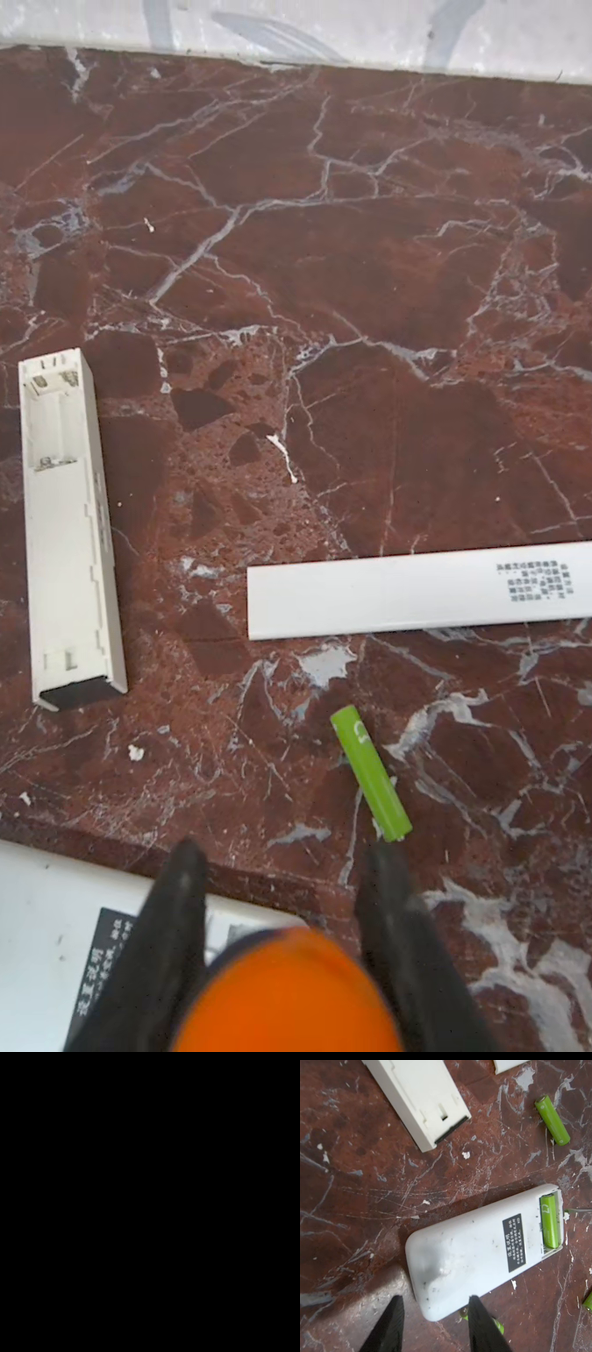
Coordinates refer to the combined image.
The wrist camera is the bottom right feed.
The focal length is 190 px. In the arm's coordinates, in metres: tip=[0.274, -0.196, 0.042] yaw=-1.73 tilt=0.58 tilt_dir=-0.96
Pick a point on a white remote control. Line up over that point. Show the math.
White remote control: pixel (474, 1249)
Spot straight below the gripper: (422, 1292)
Gap right in the image ≈ 0.034 m
Gap up in the image ≈ 0.019 m
Image right, in the arm's axes = (cos(yaw), sin(yaw)) = (cos(-1.73), sin(-1.73)) = (-0.159, -0.987)
Image up, in the arm's axes = (-sin(yaw), cos(yaw)) = (0.987, -0.159)
Move = gap right × image right + gap up × image up = 0.034 × (-0.159, -0.987) + 0.019 × (0.987, -0.159) = (0.013, -0.037) m
Goal = tip + move = (0.274, -0.196) + (0.013, -0.037) = (0.287, -0.233) m
Distance to move = √(0.013² + (-0.037)²) = 0.039 m
Lined up already (within 0.02 m)? 0.039 ≥ 0.02, so no
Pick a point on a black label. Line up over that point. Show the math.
Black label: pixel (514, 1242)
Spot straight below the gripper: (422, 1292)
Gap right in the image ≈ 0.069 m
Gap up in the image ≈ 0.018 m
Image right, in the arm's axes = (cos(yaw), sin(yaw)) = (cos(-1.73), sin(-1.73)) = (-0.159, -0.987)
Image up, in the arm's axes = (-sin(yaw), cos(yaw)) = (0.987, -0.159)
Move = gap right × image right + gap up × image up = 0.069 × (-0.159, -0.987) + 0.018 × (0.987, -0.159) = (0.007, -0.071) m
Goal = tip + move = (0.274, -0.196) + (0.007, -0.071) = (0.281, -0.267) m
Distance to move = √(0.007² + (-0.071)²) = 0.071 m
Lined up already (within 0.02 m)? 0.071 ≥ 0.02, so no
